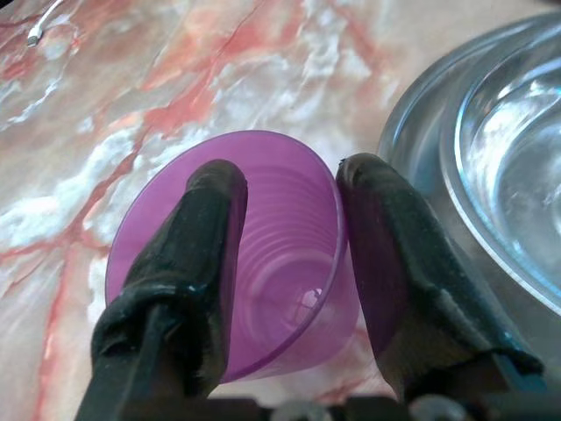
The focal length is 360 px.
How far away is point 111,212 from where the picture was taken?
0.786 ft

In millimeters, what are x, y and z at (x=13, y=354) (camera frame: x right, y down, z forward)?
(-145, 82, 196)

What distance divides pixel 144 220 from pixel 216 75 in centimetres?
19.9

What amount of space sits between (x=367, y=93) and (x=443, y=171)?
4.75 inches

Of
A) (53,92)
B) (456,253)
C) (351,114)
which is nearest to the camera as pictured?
(456,253)

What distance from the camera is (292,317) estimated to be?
0.163 metres

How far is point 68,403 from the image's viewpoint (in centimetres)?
17.1

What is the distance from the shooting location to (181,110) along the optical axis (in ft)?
0.916

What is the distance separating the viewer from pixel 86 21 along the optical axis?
1.506 feet

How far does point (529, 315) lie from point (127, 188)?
23.5 cm

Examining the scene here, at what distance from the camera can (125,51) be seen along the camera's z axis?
0.373 m

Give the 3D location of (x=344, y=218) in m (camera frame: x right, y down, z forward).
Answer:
(0.019, 0.004, 0.100)

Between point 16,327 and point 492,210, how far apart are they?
257 millimetres

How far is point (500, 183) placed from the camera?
151 mm

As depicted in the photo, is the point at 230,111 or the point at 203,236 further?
the point at 230,111

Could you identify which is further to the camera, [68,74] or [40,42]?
[40,42]

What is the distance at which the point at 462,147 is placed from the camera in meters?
0.131
